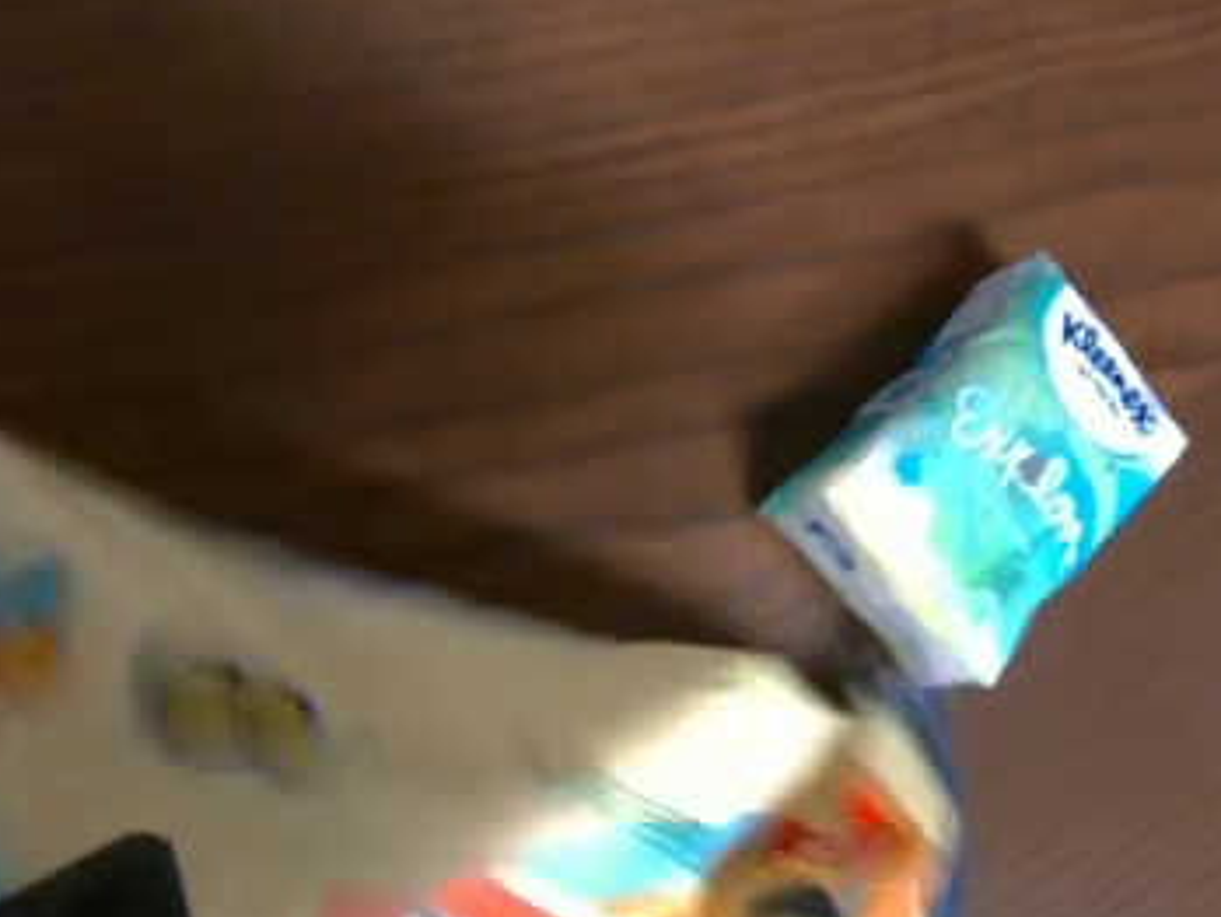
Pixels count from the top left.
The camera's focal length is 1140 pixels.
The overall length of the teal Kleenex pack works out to 7 centimetres.
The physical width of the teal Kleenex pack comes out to 5 centimetres.
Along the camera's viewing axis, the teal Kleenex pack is 20 centimetres out.
